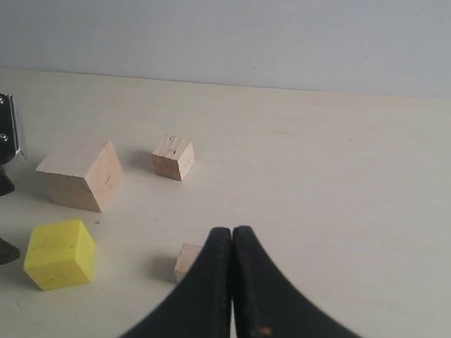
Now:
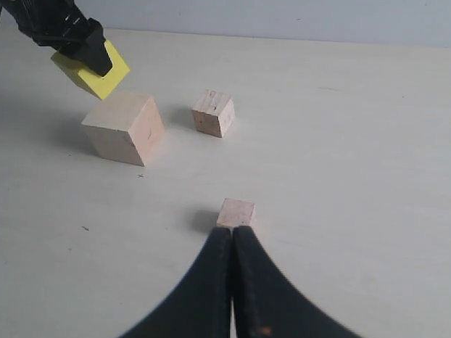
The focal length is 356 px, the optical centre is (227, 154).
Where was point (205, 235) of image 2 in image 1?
[163, 283]
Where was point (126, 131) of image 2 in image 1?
[82, 177]
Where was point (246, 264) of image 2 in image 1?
on the gripper
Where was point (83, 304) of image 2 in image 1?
out of view
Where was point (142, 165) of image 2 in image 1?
[99, 211]
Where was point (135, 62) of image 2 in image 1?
[95, 106]
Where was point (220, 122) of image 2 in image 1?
[179, 165]
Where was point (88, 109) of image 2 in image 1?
[44, 155]
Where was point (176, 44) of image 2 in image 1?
[137, 89]
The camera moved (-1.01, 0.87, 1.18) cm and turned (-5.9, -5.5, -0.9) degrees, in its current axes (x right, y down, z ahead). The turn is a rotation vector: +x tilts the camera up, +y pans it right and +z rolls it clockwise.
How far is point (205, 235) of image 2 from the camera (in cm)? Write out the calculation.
In image 1: (163, 283)
Lens distortion: small
Corrected for the turn = (163, 283) rotated by (5.9, 5.5, 0.9) degrees = (198, 241)
Shift in x = 198 - 205 = -7 px, too small to triangulate
Depth ≈ 46.7 cm
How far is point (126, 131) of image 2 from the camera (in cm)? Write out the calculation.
In image 1: (82, 177)
Lens distortion: small
Corrected for the turn = (82, 177) rotated by (5.9, 5.5, 0.9) degrees = (121, 138)
Shift in y = 138 - 131 = 7 px, too small to triangulate
Depth ≈ 49.5 cm
